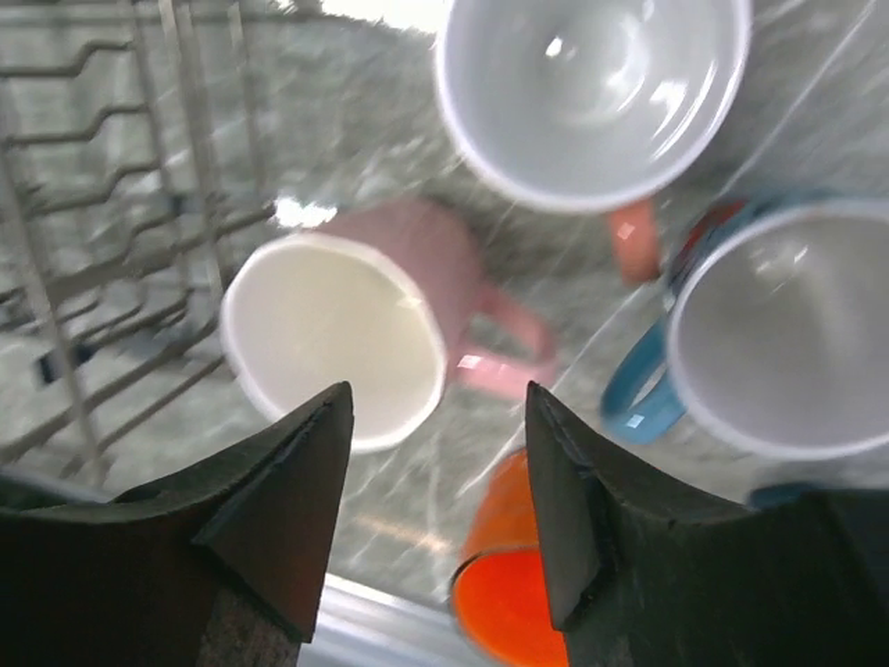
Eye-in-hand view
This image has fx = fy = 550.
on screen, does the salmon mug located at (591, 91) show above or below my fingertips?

above

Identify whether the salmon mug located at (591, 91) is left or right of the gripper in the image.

right

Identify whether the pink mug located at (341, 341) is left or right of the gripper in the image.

left

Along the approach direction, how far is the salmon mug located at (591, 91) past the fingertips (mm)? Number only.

153

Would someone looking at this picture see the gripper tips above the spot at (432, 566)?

yes

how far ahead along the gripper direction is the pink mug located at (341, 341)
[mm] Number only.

56

